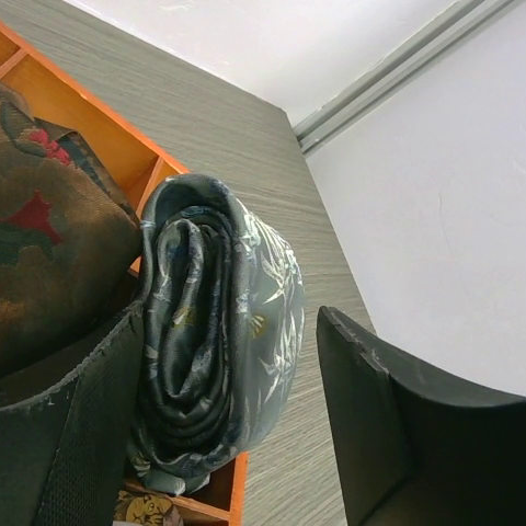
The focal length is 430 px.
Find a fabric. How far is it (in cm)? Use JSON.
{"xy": [220, 282], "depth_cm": 14.4}
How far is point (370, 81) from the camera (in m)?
0.512
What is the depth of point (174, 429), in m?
0.140
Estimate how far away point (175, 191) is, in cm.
15.0
